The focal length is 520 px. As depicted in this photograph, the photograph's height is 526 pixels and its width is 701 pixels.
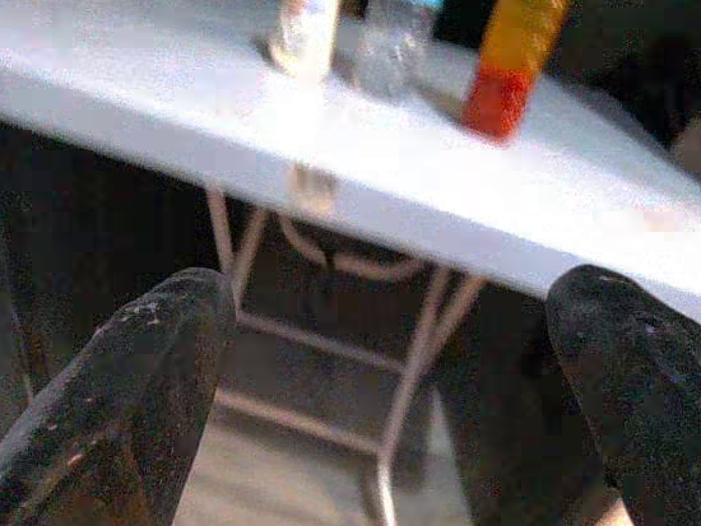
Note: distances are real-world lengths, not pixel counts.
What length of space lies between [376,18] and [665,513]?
0.466 metres

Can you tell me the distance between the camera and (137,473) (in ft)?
0.209

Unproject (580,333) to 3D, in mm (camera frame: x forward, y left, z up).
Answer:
(88, -40, -12)

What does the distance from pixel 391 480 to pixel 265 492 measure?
0.247 m

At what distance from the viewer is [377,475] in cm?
101.1

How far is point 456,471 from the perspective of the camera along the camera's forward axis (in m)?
1.046

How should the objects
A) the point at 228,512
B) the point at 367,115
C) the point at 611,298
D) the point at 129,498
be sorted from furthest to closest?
the point at 228,512 → the point at 367,115 → the point at 611,298 → the point at 129,498

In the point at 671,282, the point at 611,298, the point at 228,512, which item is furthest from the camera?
the point at 228,512

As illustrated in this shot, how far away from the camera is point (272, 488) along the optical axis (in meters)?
0.949

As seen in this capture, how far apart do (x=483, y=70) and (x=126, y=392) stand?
45.2 centimetres

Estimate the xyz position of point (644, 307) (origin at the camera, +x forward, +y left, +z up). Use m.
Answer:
(0.079, -0.045, -0.007)

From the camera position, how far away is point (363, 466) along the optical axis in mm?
1020

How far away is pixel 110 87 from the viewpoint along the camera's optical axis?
1.122 ft

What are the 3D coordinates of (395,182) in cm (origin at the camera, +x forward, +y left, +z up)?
(34.3, -3.0, 5.3)

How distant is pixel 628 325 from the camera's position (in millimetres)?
76

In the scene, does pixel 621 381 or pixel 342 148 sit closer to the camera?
pixel 621 381

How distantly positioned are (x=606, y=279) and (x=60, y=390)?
0.278 feet

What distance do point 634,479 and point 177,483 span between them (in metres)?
0.065

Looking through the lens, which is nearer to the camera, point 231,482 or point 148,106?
point 148,106

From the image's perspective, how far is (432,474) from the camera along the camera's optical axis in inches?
40.81

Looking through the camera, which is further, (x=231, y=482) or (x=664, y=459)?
(x=231, y=482)

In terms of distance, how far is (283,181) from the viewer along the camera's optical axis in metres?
0.339

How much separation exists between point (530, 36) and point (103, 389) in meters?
0.442
